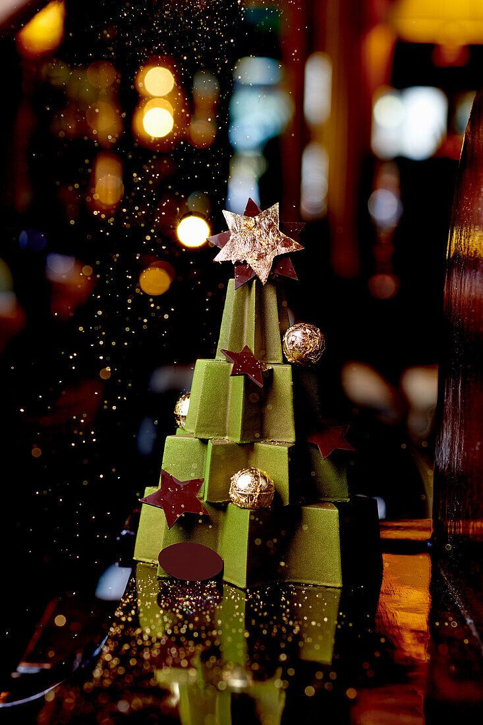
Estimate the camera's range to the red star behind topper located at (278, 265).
21.3 in
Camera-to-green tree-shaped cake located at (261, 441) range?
20.8 in
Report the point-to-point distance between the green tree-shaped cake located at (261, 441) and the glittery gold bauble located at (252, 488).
1.5 in
